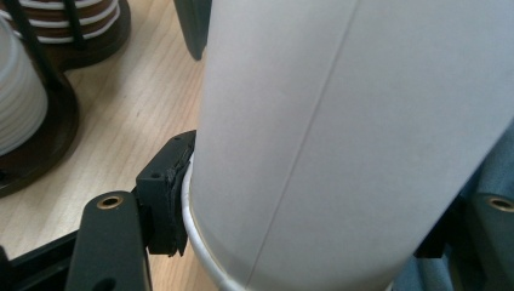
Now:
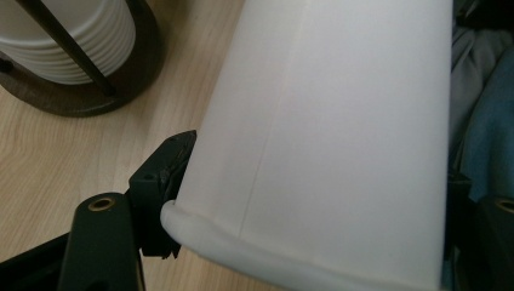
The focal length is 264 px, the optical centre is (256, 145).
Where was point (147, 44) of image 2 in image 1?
[60, 122]
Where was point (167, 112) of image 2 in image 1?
[75, 199]
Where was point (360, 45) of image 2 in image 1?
[266, 160]
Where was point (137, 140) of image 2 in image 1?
[26, 236]
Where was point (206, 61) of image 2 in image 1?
[131, 141]
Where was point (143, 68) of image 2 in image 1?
[50, 149]
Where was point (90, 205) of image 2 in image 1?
on the gripper
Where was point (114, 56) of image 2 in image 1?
[9, 136]
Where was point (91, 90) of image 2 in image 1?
out of view
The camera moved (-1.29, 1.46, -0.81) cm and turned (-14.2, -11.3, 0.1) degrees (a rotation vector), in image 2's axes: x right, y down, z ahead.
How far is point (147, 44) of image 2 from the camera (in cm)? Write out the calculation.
Same point in image 1: (60, 122)
Lens distortion: small
Without the rotation = (60, 122) rotated by (14.2, 11.3, -0.1) degrees = (124, 60)
Disparity in x = 124 − 147 = -23 px
Pixels from centre = 124 − 256 = -132 px
Depth = (focal length × move right − pixels from centre × move ahead) ÷ disparity = (264 × (-1.29) − (-132) × (-0.81)) ÷ (-23) = (-340.56 − 106.92) ÷ (-23) = -447.48 ÷ (-23) = 19.5 cm
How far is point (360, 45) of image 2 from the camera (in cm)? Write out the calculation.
Same point in image 1: (266, 160)
Lens distortion: small
Without the rotation = (266, 160) rotated by (14.2, 11.3, -0.1) degrees = (320, 93)
Disparity in y = 93 − 45 = 48 px
Pixels from centre = 93 − 145 = -52 px
Depth = (focal length × move down − pixels from centre × move ahead) ÷ disparity = (264 × 1.46 − (-52) × (-0.81)) ÷ 48 = (385.44 − 42.12) ÷ 48 = 343.32 ÷ 48 = 7.2 cm
